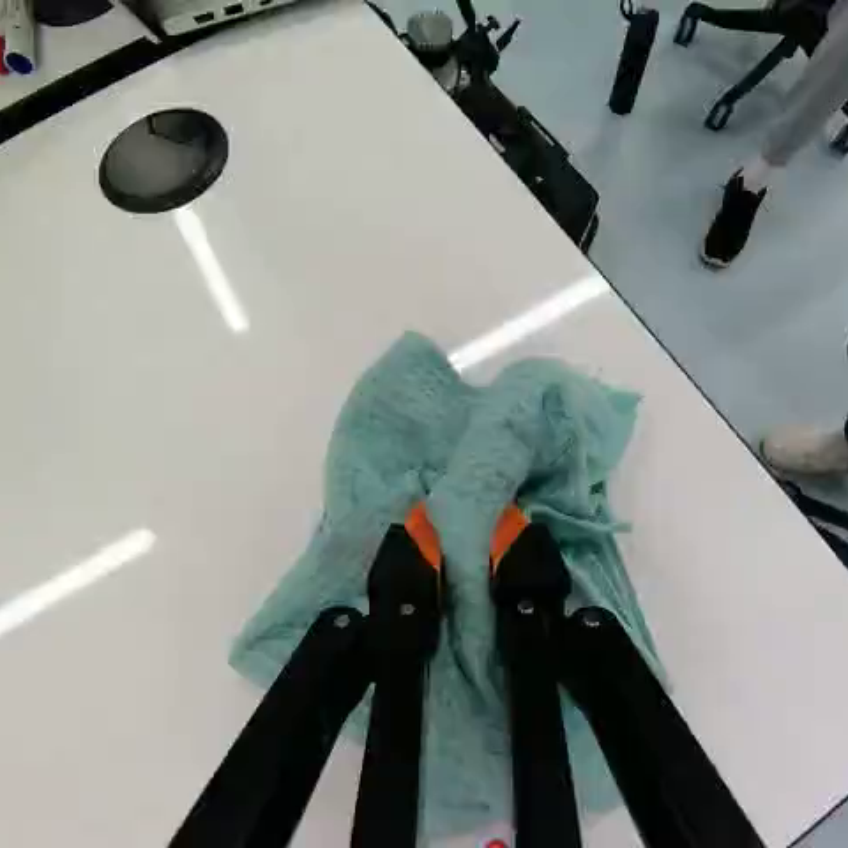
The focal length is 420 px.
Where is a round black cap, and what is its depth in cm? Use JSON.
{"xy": [165, 159], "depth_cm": 28.1}
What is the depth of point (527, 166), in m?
1.029
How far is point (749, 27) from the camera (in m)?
1.263
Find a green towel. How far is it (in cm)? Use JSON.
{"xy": [394, 424], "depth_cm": 18.0}
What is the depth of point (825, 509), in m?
0.905
